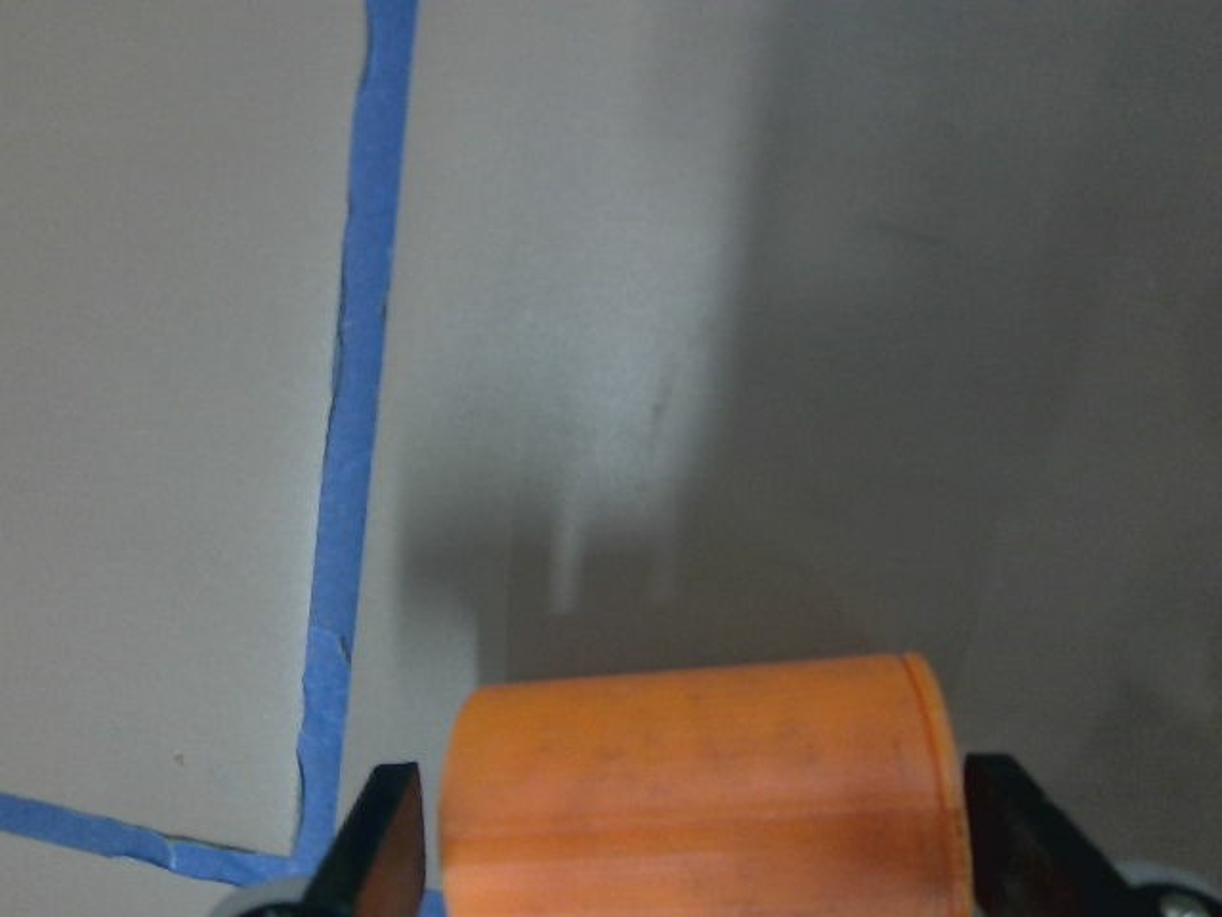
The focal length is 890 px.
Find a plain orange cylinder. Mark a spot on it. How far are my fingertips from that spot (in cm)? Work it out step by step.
Where the fingertips would meet: pixel (684, 779), depth ≈ 16.0 cm
Plain orange cylinder: pixel (791, 788), depth ≈ 13.5 cm
Forward = object depth - fingertip depth = 13.5 - 16.0 = -2.5 cm
Right of the fingertips ≈ 1.4 cm
Down from the fingertips ≈ -0.8 cm
Straight-line distance = √(forward² + right² + down²) = √((-2.5)² + 1.4² + (-0.8)²) = 3.0 cm
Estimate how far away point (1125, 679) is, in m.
0.166
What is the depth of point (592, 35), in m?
0.157
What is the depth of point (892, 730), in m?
0.140
